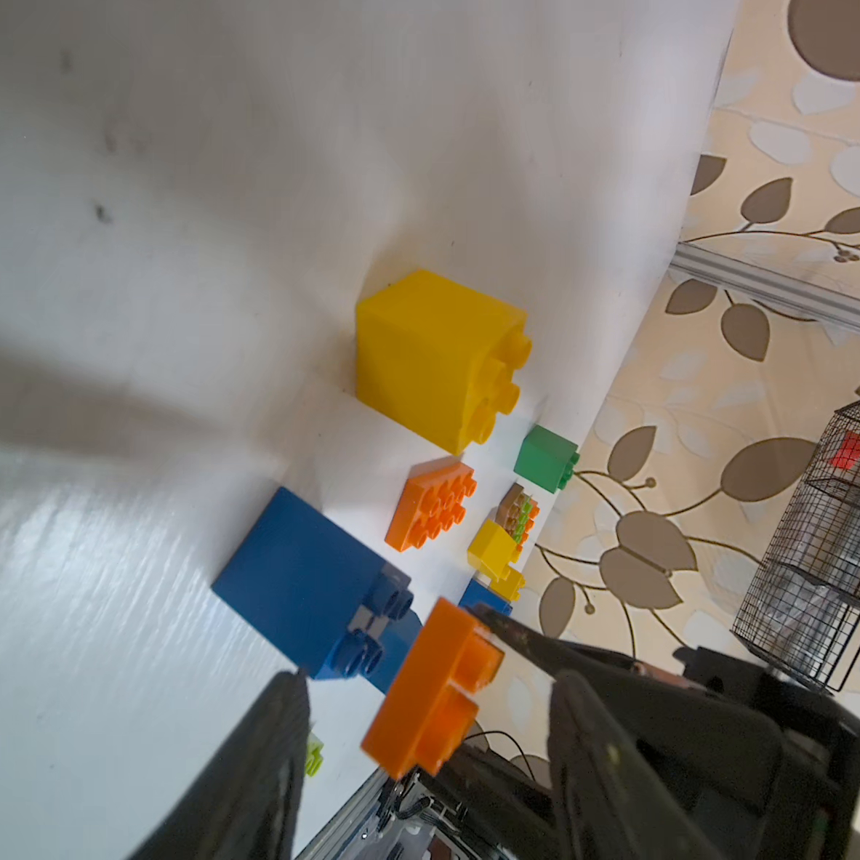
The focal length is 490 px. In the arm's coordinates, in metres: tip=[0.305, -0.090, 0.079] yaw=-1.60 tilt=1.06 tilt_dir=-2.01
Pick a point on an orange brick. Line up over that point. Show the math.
Orange brick: pixel (424, 719)
Spot straight below the gripper: (201, 533)
Error right in the picture ≈ 0.002 m
Error up in the picture ≈ -0.033 m
Picture right, in the arm's axes = (cos(yaw), sin(yaw)) = (cos(-1.60), sin(-1.60)) = (-0.029, -1.000)
Picture up, in the arm's axes = (-sin(yaw), cos(yaw)) = (1.000, -0.029)
Move = error right × picture right + error up × picture up = 0.002 × (-0.029, -1.000) + (-0.033) × (1.000, -0.029) = (-0.033, -0.001) m
Goal = tip + move = (0.305, -0.090) + (-0.033, -0.001) = (0.272, -0.091) m
Distance to move = √((-0.033)² + (-0.001)²) = 0.033 m
Lined up before moving (within 0.02 m)? 0.033 ≥ 0.02, so no
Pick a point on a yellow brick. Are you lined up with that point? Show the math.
Yellow brick: pixel (443, 343)
Spot straight below the gripper: (201, 533)
Error right in the picture ≈ 0.061 m
Error up in the picture ≈ 0.026 m
Picture right, in the arm's axes = (cos(yaw), sin(yaw)) = (cos(-1.60), sin(-1.60)) = (-0.029, -1.000)
Picture up, in the arm's axes = (-sin(yaw), cos(yaw)) = (1.000, -0.029)
Move = error right × picture right + error up × picture up = 0.061 × (-0.029, -1.000) + 0.026 × (1.000, -0.029) = (0.024, -0.062) m
Goal = tip + move = (0.305, -0.090) + (0.024, -0.062) = (0.329, -0.152) m
Distance to move = √(0.024² + (-0.062)²) = 0.066 m
Lined up (within 0.02 m)? 0.066 ≥ 0.02, so no
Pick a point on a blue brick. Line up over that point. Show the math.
Blue brick: pixel (308, 585)
Spot straight below the gripper: (201, 533)
Error right in the picture ≈ 0.009 m
Error up in the picture ≈ -0.018 m
Picture right, in the arm's axes = (cos(yaw), sin(yaw)) = (cos(-1.60), sin(-1.60)) = (-0.029, -1.000)
Picture up, in the arm's axes = (-sin(yaw), cos(yaw)) = (1.000, -0.029)
Move = error right × picture right + error up × picture up = 0.009 × (-0.029, -1.000) + (-0.018) × (1.000, -0.029) = (-0.018, -0.008) m
Goal = tip + move = (0.305, -0.090) + (-0.018, -0.008) = (0.287, -0.098) m
Distance to move = √((-0.018)² + (-0.008)²) = 0.01970 m
Lined up before moving (within 0.02 m)? 0.01970 < 0.02, so yes
